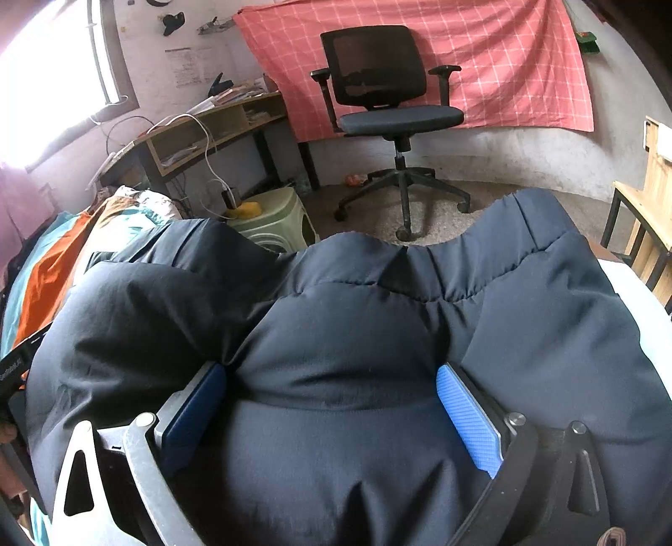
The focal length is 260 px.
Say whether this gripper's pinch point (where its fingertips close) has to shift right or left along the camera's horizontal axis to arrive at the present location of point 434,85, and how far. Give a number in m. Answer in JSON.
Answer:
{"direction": "right", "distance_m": 0.499}

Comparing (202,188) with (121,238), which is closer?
(121,238)

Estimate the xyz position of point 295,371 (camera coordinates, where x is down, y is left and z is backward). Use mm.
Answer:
(37, 17, -116)

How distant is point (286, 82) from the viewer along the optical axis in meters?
1.071

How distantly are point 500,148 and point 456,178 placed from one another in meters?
0.358

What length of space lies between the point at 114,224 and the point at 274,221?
478mm

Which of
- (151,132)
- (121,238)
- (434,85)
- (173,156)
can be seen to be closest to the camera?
(121,238)

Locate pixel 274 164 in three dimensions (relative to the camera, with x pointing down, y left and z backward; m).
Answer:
(-0.886, 0.396, -1.604)

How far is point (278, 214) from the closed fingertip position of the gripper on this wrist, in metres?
0.701

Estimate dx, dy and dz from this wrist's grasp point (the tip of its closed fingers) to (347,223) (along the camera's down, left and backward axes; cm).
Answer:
(-37.3, -7.5, -110.9)

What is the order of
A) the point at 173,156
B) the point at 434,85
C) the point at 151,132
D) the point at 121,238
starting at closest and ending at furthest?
the point at 121,238, the point at 151,132, the point at 173,156, the point at 434,85

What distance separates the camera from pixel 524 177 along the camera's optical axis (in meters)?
1.122

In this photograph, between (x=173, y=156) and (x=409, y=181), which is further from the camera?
(x=409, y=181)

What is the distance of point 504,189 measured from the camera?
1.173 m

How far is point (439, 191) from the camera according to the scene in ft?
4.186

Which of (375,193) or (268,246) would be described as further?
(375,193)

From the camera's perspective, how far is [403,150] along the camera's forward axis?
95.1cm

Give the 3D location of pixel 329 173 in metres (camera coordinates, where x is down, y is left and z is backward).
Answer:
(-0.784, 0.017, -1.576)

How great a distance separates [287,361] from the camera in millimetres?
118

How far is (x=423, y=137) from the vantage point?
1229 mm

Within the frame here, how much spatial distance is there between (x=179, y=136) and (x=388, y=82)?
951 mm

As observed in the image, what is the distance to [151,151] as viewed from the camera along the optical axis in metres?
0.538

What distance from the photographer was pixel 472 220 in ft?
3.494

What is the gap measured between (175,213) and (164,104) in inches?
35.15

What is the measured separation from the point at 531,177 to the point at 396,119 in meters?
1.030

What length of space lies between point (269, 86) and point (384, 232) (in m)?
1.088
